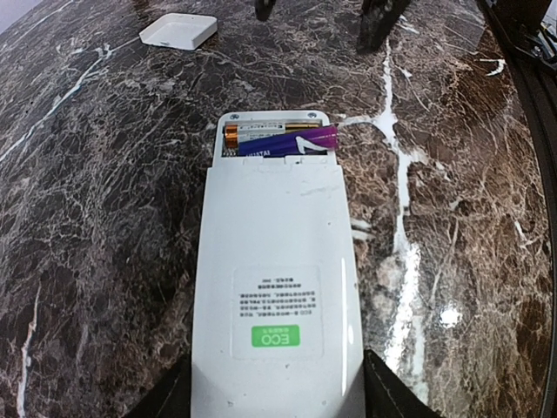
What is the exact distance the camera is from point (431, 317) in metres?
0.103

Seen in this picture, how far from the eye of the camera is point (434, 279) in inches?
4.33

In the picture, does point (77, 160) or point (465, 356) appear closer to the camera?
point (465, 356)

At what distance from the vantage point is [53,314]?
0.104 metres

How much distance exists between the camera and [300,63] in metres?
0.177

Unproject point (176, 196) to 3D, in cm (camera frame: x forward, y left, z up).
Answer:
(13.1, 4.3, 0.6)

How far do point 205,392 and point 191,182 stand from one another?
0.296 ft

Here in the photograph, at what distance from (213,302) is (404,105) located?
5.87 inches

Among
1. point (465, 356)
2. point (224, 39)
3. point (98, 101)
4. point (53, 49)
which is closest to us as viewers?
point (465, 356)

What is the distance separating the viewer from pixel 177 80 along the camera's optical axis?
172 millimetres

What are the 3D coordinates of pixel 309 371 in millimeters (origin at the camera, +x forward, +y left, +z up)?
(81, -12, -48)

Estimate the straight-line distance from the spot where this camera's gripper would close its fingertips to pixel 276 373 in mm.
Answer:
13

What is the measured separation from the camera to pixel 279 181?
0.113 m

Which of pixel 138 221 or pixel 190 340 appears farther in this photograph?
pixel 138 221

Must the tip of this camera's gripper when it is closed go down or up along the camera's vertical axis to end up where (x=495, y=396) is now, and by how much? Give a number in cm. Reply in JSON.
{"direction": "down", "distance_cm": 2.4}

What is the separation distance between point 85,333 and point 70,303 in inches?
0.63

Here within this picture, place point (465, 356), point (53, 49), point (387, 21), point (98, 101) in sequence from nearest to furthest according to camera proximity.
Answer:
point (387, 21) < point (465, 356) < point (98, 101) < point (53, 49)

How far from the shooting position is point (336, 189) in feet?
0.364

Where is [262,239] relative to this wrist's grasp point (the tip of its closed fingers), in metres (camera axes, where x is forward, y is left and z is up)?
(0.010, 0.005, 0.044)

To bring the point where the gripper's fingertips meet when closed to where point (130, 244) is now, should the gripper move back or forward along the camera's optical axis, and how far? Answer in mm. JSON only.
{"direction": "forward", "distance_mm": 28}

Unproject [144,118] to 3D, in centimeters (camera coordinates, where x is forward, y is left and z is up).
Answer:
(15.7, 7.4, 5.3)

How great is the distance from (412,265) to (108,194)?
0.473 ft

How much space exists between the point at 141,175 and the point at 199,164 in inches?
1.19

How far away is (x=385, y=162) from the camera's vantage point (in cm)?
13.8

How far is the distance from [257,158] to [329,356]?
0.078 metres

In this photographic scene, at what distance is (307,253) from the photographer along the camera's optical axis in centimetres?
9.9
